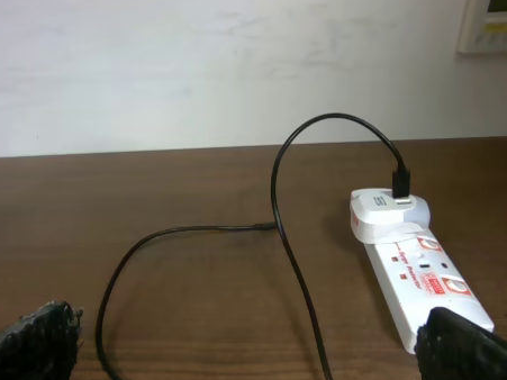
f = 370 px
**which way do i move the gripper sideways to line up with the socket near x=429, y=286?**
right

**Is the gripper located left or right of the white plug near x=388, y=210 in the camera view?**
left

**vertically in the picture, does the white plug near x=388, y=210 go down or up to reach the socket near x=429, y=286?**
down

